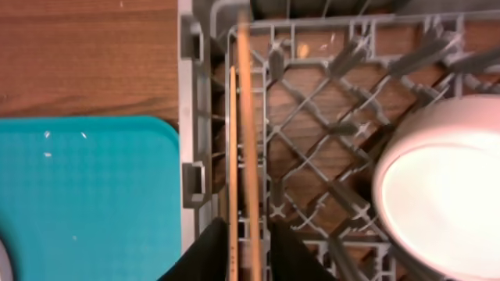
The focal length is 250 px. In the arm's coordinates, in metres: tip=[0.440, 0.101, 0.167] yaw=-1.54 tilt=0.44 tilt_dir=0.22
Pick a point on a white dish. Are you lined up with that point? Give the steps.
White dish: pixel (445, 194)
Spot straight below the gripper: (262, 176)
Error right in the image ~ 0.109 m
Error up in the image ~ 0.003 m
Image right, in the arm's axes = (cos(yaw), sin(yaw)) = (cos(-1.54), sin(-1.54)) = (0.031, -1.000)
Image up, in the arm's axes = (-sin(yaw), cos(yaw)) = (1.000, 0.031)
Move = error right * image right + error up * image up = 0.109 * (0.031, -1.000) + 0.003 * (1.000, 0.031) = (0.006, -0.109) m
Target = tip + move = (0.440, 0.101) + (0.006, -0.109) = (0.446, -0.008) m
Length of the move = sqrt(0.006**2 + (-0.109)**2) = 0.109 m
Lined up (within 0.02 m)? 0.109 >= 0.02, so no
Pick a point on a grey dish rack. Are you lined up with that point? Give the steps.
Grey dish rack: pixel (313, 156)
Spot straight below the gripper: (262, 176)
Error right in the image ~ 0.049 m
Error up in the image ~ 0.019 m
Image right, in the arm's axes = (cos(yaw), sin(yaw)) = (cos(-1.54), sin(-1.54)) = (0.031, -1.000)
Image up, in the arm's axes = (-sin(yaw), cos(yaw)) = (1.000, 0.031)
Move = error right * image right + error up * image up = 0.049 * (0.031, -1.000) + 0.019 * (1.000, 0.031) = (0.021, -0.048) m
Target = tip + move = (0.440, 0.101) + (0.021, -0.048) = (0.461, 0.053) m
Length of the move = sqrt(0.021**2 + (-0.048)**2) = 0.052 m
Lined up (within 0.02 m)? 0.052 >= 0.02, so no
